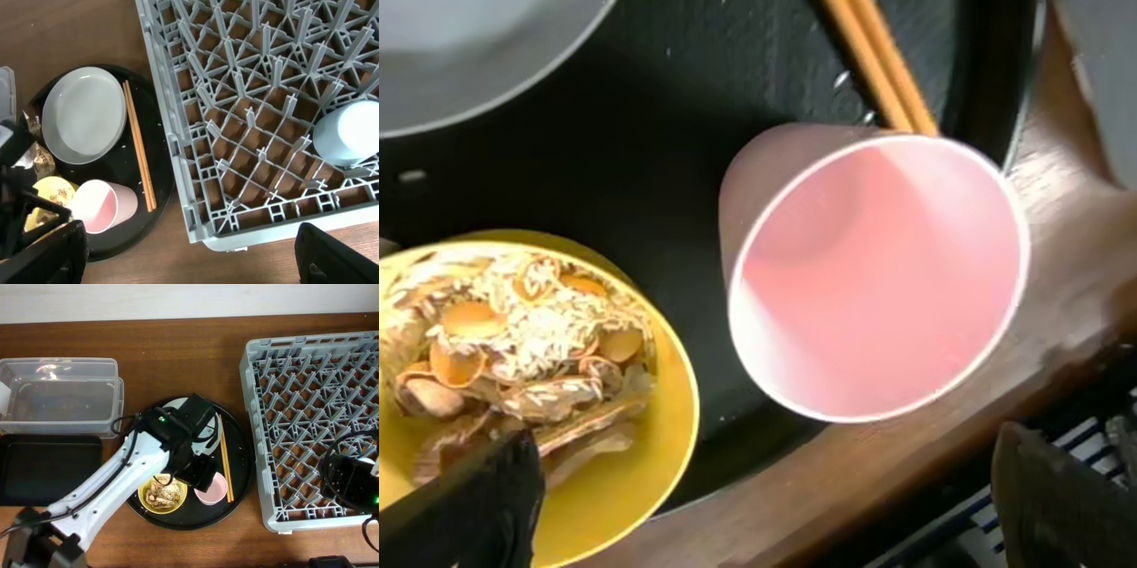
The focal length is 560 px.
Would the gripper have to move left or right to meet the round tray @ (x=702, y=104)? Answer in a sentence. -> Relative to my fingers, the round tray @ (x=702, y=104) is on my left.
Say whether the pink cup @ (x=883, y=276) is less than 0.2 m from the pincer tips. -> Yes.
In gripper-forward terms, how far away is the round tray @ (x=702, y=104) from the tips? Answer in a sentence. -> The forward offset of the round tray @ (x=702, y=104) from the gripper's fingertips along the tool axis is 0.129 m.
To aim the TCP right at the round tray @ (x=702, y=104), is that up or down in the image? Answer in a sentence. -> Aiming the end effector at the round tray @ (x=702, y=104) requires, in the camera image, a move up.
